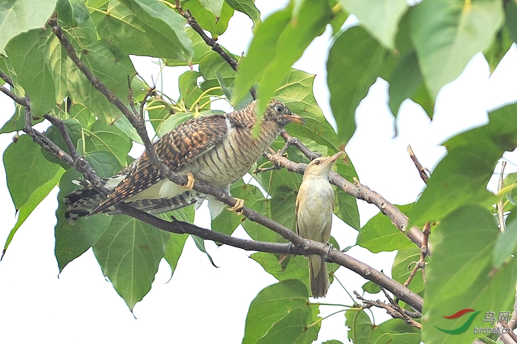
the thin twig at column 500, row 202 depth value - 92.0cm
